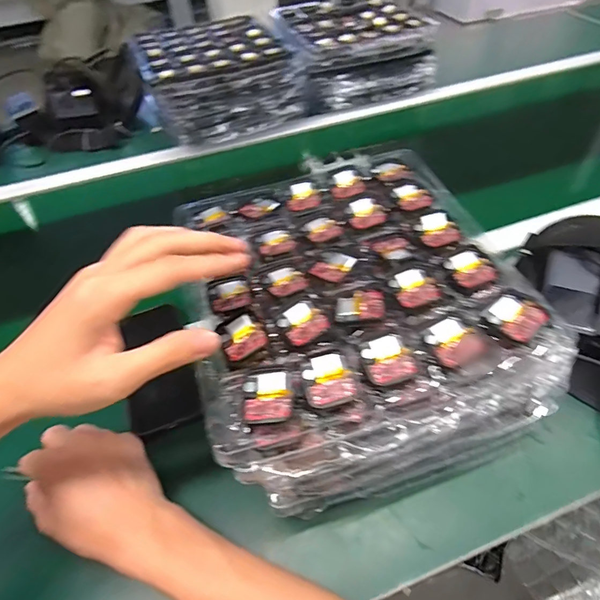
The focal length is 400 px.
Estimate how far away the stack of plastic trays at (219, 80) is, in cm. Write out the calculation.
Endpoints: (150, 94), (303, 63)
Actual size ≈ 31.4 cm
Apparent size = √((303 - 150)² + (94 - 63)²) = 156 px
Depth = focal length · actual size / apparent size = 400 · 31.4 / 156 = 80.5 cm
